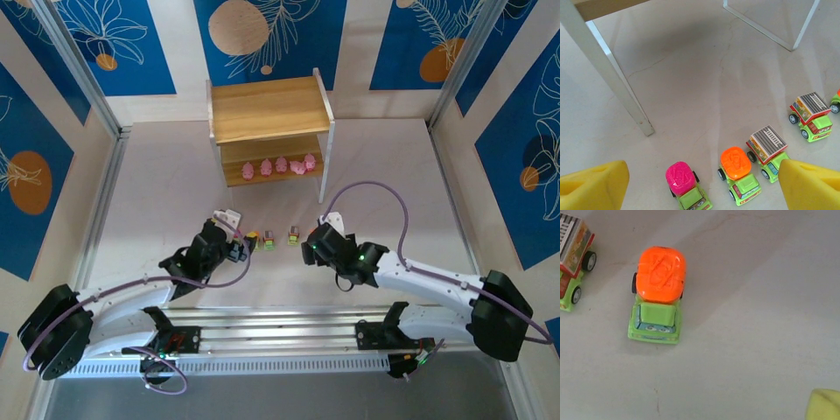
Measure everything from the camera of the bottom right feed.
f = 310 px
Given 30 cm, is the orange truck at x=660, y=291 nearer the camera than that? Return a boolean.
True
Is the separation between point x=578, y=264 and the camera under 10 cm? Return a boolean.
False
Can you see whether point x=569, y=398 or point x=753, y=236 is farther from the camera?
Point x=753, y=236.
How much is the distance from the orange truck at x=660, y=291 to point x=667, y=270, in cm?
1.1 cm.
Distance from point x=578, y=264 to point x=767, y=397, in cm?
13.2 cm.
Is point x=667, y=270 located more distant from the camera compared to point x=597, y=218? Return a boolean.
False
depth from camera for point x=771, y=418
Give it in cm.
18.0 cm.
